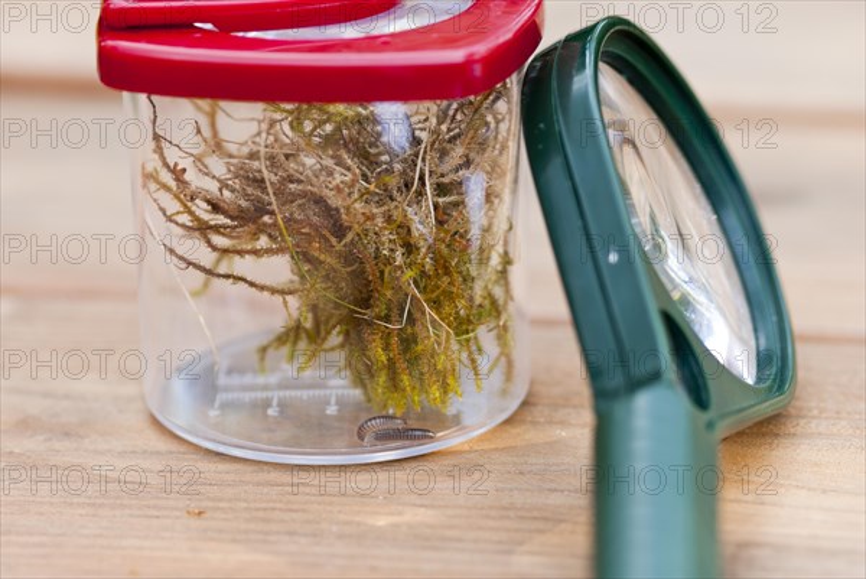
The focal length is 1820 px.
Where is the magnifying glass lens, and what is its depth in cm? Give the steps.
Pixel: (677, 225)
Endpoints: (602, 64), (752, 381)
Apparent size = sqrt((752 - 602)^2 + (381 - 64)^2) = 351 px
Actual size ≈ 6.0 cm
Depth = focal length * actual size / apparent size = 1820 * 6.0 / 351 = 31.1 cm
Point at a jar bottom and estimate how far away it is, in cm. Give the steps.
Pixel: (316, 409)
Endpoints: (149, 406), (513, 412)
Apparent size = sqrt((513 - 149)^2 + (412 - 406)^2) = 364 px
Actual size ≈ 6.2 cm
Depth = focal length * actual size / apparent size = 1820 * 6.2 / 364 = 31.0 cm
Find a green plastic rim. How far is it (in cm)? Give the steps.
Pixel: (605, 225)
Endpoints: (562, 41), (732, 431)
Apparent size = sqrt((732 - 562)^2 + (431 - 41)^2) = 425 px
Actual size ≈ 6.4 cm
Depth = focal length * actual size / apparent size = 1820 * 6.4 / 425 = 27.4 cm
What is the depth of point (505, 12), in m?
0.294
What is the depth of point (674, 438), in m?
0.259
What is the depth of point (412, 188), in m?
0.290
